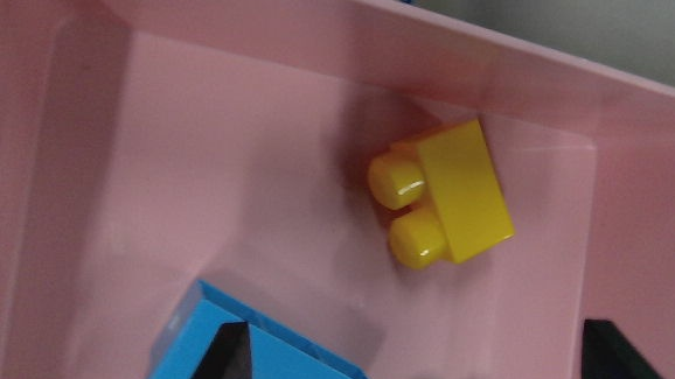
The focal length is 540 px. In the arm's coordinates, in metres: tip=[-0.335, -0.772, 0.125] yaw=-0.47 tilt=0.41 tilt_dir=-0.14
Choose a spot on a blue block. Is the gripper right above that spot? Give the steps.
Blue block: at (297, 374)
Spot straight below the gripper: (310, 253)
Gap right in the image: about -0.015 m
Gap up in the image: about -0.046 m
Image right, in the arm's axes = (cos(yaw), sin(yaw)) = (cos(-0.47), sin(-0.47)) = (0.892, -0.453)
Image up, in the arm's axes = (-sin(yaw), cos(yaw)) = (0.453, 0.892)
Move = gap right * image right + gap up * image up = -0.015 * (0.892, -0.453) + (-0.046) * (0.453, 0.892) = (-0.034, -0.034) m
Goal = tip + move = (-0.335, -0.772) + (-0.034, -0.034) = (-0.369, -0.806) m
Distance to move = sqrt((-0.034)^2 + (-0.034)^2) = 0.048 m
Lined up (within 0.02 m)? 0.048 >= 0.02, so no
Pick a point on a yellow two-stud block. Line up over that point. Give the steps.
Yellow two-stud block: at (437, 172)
Spot straight below the gripper: (310, 253)
Gap right in the image: about 0.059 m
Gap up in the image: about 0.041 m
Image right, in the arm's axes = (cos(yaw), sin(yaw)) = (cos(-0.47), sin(-0.47)) = (0.892, -0.453)
Image up, in the arm's axes = (-sin(yaw), cos(yaw)) = (0.453, 0.892)
Move = gap right * image right + gap up * image up = 0.059 * (0.892, -0.453) + 0.041 * (0.453, 0.892) = (0.071, 0.010) m
Goal = tip + move = (-0.335, -0.772) + (0.071, 0.010) = (-0.264, -0.762) m
Distance to move = sqrt(0.071^2 + 0.010^2) = 0.072 m
Lined up already (within 0.02 m)? 0.072 >= 0.02, so no
